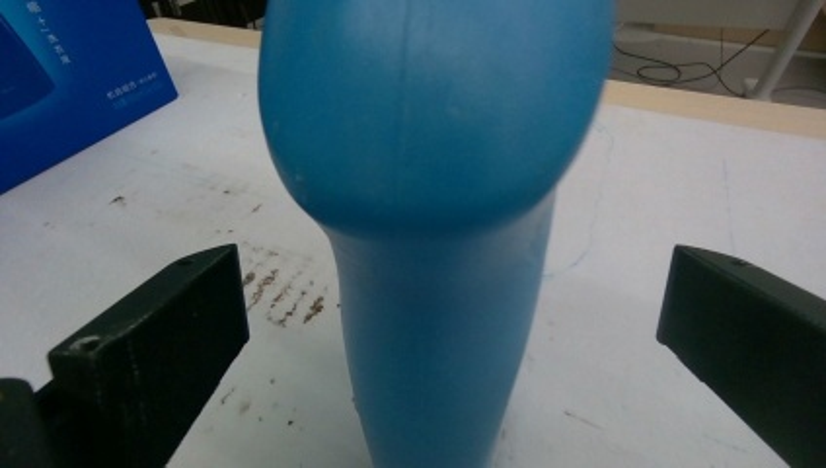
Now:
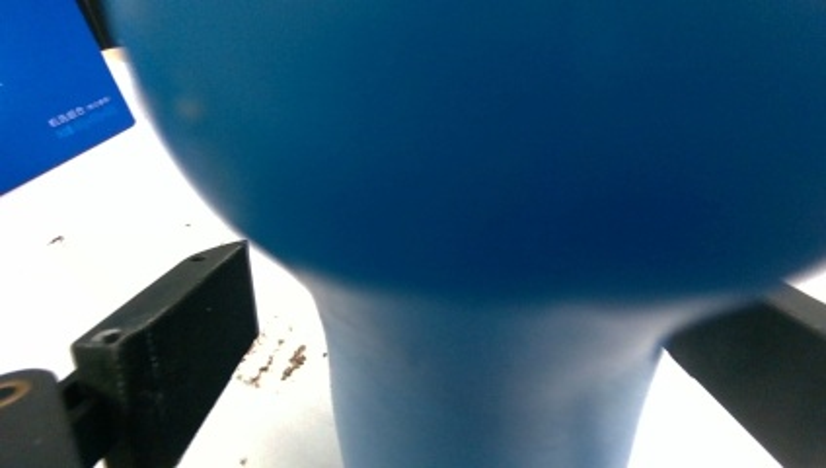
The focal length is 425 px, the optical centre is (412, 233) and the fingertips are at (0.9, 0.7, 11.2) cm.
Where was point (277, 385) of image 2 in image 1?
[300, 326]
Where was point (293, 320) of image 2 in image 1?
[313, 276]
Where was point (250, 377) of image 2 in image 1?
[278, 319]
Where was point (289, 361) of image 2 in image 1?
[309, 308]
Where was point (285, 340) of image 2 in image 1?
[307, 291]
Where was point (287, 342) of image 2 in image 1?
[308, 293]
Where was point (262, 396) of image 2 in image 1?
[288, 336]
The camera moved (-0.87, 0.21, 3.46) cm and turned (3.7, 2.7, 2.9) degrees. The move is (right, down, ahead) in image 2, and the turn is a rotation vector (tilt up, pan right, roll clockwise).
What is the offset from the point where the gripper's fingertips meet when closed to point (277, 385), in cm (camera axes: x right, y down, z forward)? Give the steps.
Same point in image 1: (300, 326)
Lens distortion: small
With the camera's turn undone = (300, 326) rotated by (-3.7, -2.7, -2.9) degrees = (282, 363)
Parallax in y = 363 - 385 = -22 px
Pixels from centre = 363 - 233 = 130 px
Depth = (focal length * move down - pixels from centre * move ahead) / parallax = (425 * 0.21 - 130 * 3.46) / (-22) = (89.25 - 449.8) / (-22) = -360.55 / (-22) = 16.4 cm
Right of the camera = (x - centre x) * depth / focal length = (277 - 412) * 16.4 / 425 = -5.2 cm
Down from the camera = (y - centre y) * depth / focal length = (385 - 233) * 16.4 / 425 = 5.9 cm
Offset = (right, down, depth) - fingertips = (-5.2, 5.9, 16.4) - (0.9, 0.7, 11.2) = (-6.1, 5.2, 5.2) cm
Is that point where the fingertips would close? no
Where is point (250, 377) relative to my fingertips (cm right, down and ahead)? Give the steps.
Same point in image 1: (278, 319)
Lens distortion: small
With the camera's turn undone = (278, 319) rotated by (-3.7, -2.7, -2.9) degrees = (259, 357)
Parallax in y = 357 - 377 = -20 px
Pixels from centre = 357 - 233 = 124 px
Depth = (focal length * move down - pixels from centre * move ahead) / parallax = (425 * 0.21 - 124 * 3.46) / (-20) = (89.25 - 429.04) / (-20) = -339.79 / (-20) = 17.0 cm
Right of the camera = (x - centre x) * depth / focal length = (250 - 412) * 17.0 / 425 = -6.5 cm
Down from the camera = (y - centre y) * depth / focal length = (377 - 233) * 17.0 / 425 = 5.8 cm
Offset = (right, down, depth) - fingertips = (-6.5, 5.8, 17.0) - (0.9, 0.7, 11.2) = (-7.4, 5.1, 5.8) cm
Is that point where the fingertips would close? no
